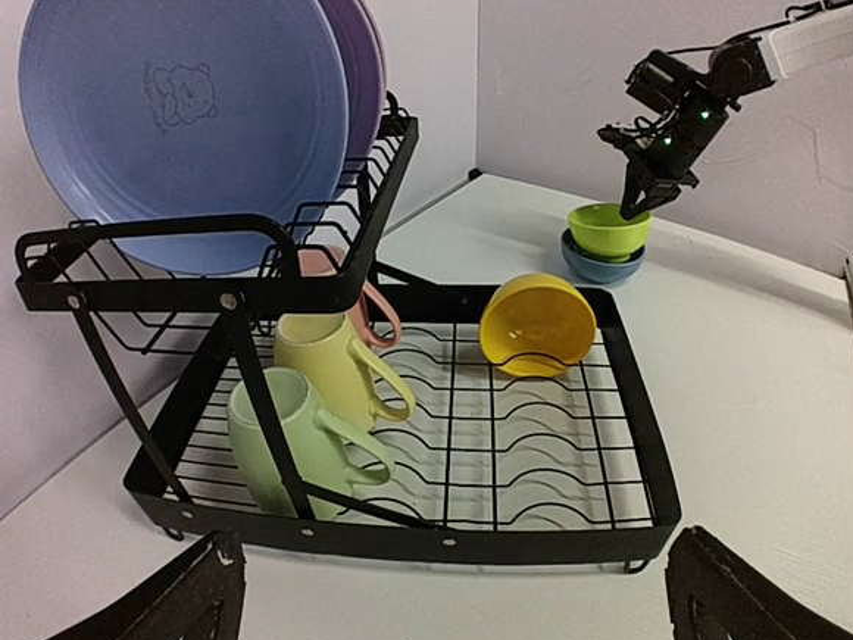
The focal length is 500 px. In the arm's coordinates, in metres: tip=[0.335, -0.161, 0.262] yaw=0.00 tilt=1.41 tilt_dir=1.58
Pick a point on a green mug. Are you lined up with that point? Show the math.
Green mug: pixel (315, 434)
Going straight down, the gripper lands: below the picture
Error right in the picture ≈ -0.095 m
Error up in the picture ≈ 0.163 m
Picture right, in the arm's axes = (cos(yaw), sin(yaw)) = (cos(0.00), sin(0.00)) = (1.000, 0.000)
Picture up, in the arm's axes = (-sin(yaw), cos(yaw)) = (0.000, 1.000)
Move = error right * picture right + error up * picture up = -0.095 * (1.000, 0.000) + 0.163 * (0.000, 1.000) = (-0.095, 0.163) m
Target = tip + move = (0.335, -0.161) + (-0.095, 0.163) = (0.240, 0.002) m
Distance to move = sqrt((-0.095)^2 + 0.163^2) = 0.189 m
Lined up (within 0.02 m)? 0.189 >= 0.02, so no
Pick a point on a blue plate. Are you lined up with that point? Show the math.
Blue plate: pixel (184, 86)
Going straight down, the gripper lands: below the picture
Error right in the picture ≈ -0.140 m
Error up in the picture ≈ 0.198 m
Picture right, in the arm's axes = (cos(yaw), sin(yaw)) = (cos(0.00), sin(0.00)) = (1.000, 0.000)
Picture up, in the arm's axes = (-sin(yaw), cos(yaw)) = (0.000, 1.000)
Move = error right * picture right + error up * picture up = -0.140 * (1.000, 0.000) + 0.198 * (0.000, 1.000) = (-0.140, 0.198) m
Target = tip + move = (0.335, -0.161) + (-0.140, 0.198) = (0.195, 0.037) m
Distance to move = sqrt((-0.140)^2 + 0.198^2) = 0.242 m
Lined up (within 0.02 m)? 0.242 >= 0.02, so no
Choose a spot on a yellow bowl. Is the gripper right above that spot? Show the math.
Yellow bowl: pixel (537, 324)
Going straight down, the gripper lands: below the picture
Error right in the picture ≈ 0.073 m
Error up in the picture ≈ 0.344 m
Picture right, in the arm's axes = (cos(yaw), sin(yaw)) = (cos(0.00), sin(0.00)) = (1.000, 0.000)
Picture up, in the arm's axes = (-sin(yaw), cos(yaw)) = (0.000, 1.000)
Move = error right * picture right + error up * picture up = 0.073 * (1.000, 0.000) + 0.344 * (0.000, 1.000) = (0.073, 0.344) m
Target = tip + move = (0.335, -0.161) + (0.073, 0.344) = (0.408, 0.183) m
Distance to move = sqrt(0.073^2 + 0.344^2) = 0.352 m
Lined up (within 0.02 m)? 0.352 >= 0.02, so no
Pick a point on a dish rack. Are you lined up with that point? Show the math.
Dish rack: pixel (521, 471)
Going straight down, the gripper lands: below the picture
Error right in the picture ≈ 0.047 m
Error up in the picture ≈ 0.209 m
Picture right, in the arm's axes = (cos(yaw), sin(yaw)) = (cos(0.00), sin(0.00)) = (1.000, 0.000)
Picture up, in the arm's axes = (-sin(yaw), cos(yaw)) = (0.000, 1.000)
Move = error right * picture right + error up * picture up = 0.047 * (1.000, 0.000) + 0.209 * (0.000, 1.000) = (0.047, 0.209) m
Target = tip + move = (0.335, -0.161) + (0.047, 0.209) = (0.382, 0.048) m
Distance to move = sqrt(0.047^2 + 0.209^2) = 0.214 m
Lined up (within 0.02 m)? 0.214 >= 0.02, so no
